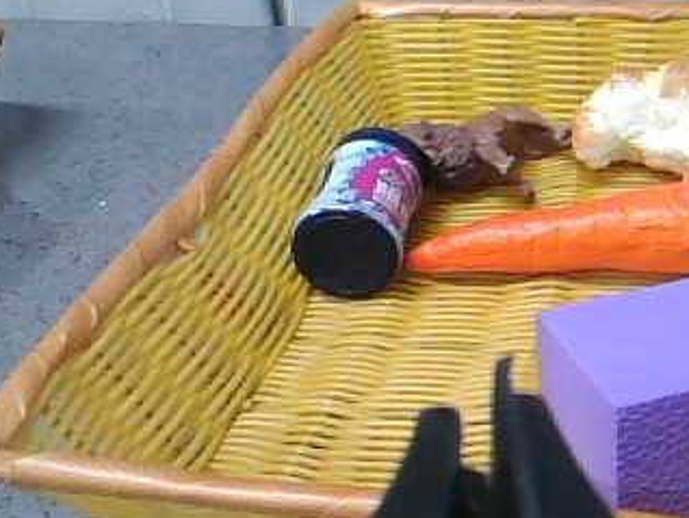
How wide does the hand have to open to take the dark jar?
roughly 0.039 m
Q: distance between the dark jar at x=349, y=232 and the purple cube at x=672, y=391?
I get 0.188 m.
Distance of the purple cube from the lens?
Its depth is about 0.293 m.
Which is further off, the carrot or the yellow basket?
The carrot is the more distant one.
